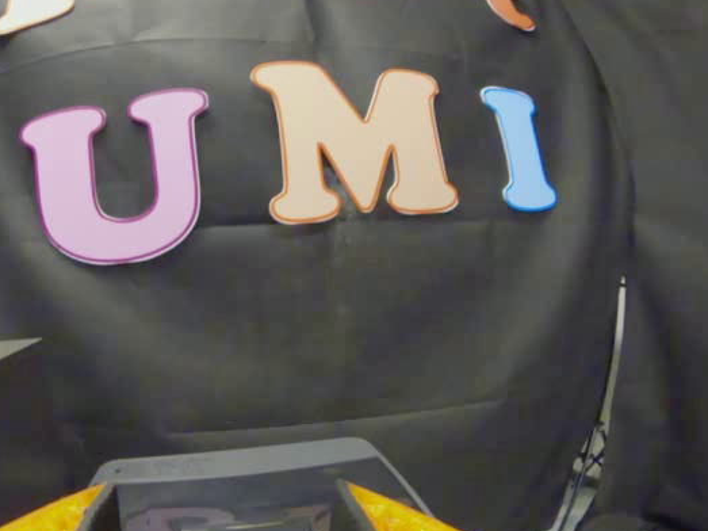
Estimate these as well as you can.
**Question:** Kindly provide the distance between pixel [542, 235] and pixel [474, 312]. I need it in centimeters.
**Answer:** about 23.7 cm

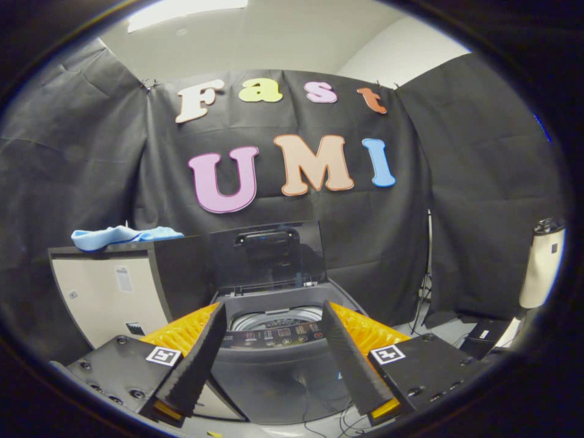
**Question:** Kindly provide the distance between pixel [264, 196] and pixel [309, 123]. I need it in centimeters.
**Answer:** about 47.0 cm

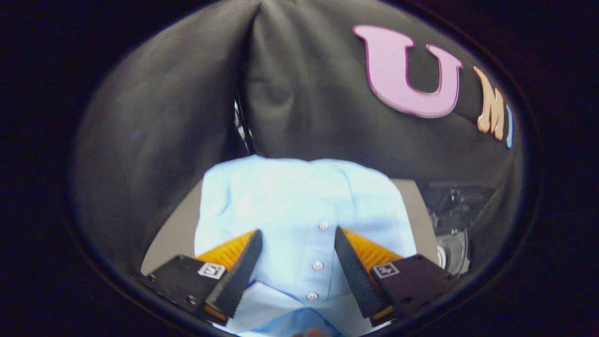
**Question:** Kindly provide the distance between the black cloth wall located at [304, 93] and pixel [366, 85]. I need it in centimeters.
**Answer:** about 15.7 cm

